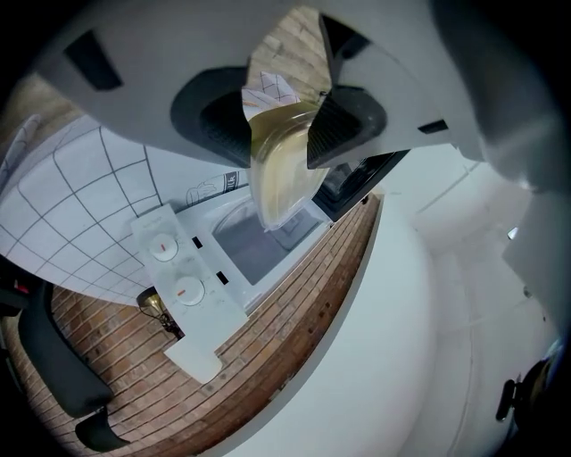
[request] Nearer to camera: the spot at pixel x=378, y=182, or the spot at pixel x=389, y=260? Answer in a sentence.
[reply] That's the spot at pixel x=378, y=182.
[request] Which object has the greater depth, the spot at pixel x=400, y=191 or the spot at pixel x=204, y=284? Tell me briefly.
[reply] Farther: the spot at pixel x=400, y=191
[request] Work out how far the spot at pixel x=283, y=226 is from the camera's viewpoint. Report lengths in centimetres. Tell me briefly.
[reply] Maybe 58.0 centimetres.
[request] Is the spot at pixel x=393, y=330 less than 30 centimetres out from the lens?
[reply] no
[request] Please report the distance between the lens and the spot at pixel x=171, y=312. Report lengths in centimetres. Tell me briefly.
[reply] Roughly 12.9 centimetres from the viewpoint.
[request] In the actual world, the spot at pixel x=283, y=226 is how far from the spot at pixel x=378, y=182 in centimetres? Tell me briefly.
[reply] Best guess: 39.3 centimetres.
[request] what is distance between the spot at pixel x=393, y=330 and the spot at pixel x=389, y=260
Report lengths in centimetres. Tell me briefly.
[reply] Roughly 60.1 centimetres.
